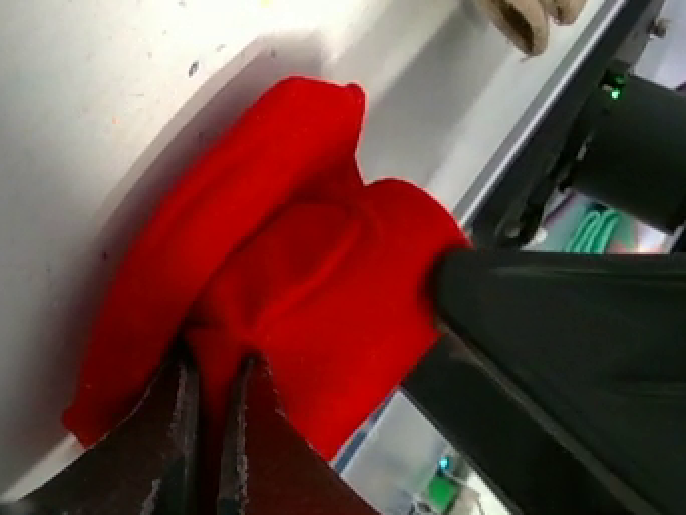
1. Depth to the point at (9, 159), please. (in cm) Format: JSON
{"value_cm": 9.0}
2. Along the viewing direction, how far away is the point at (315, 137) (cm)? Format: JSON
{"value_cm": 13.3}
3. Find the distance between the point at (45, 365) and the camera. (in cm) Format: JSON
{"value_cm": 11.7}
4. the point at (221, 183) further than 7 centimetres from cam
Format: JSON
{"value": true}
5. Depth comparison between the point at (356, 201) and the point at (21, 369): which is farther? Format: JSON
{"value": "point at (356, 201)"}
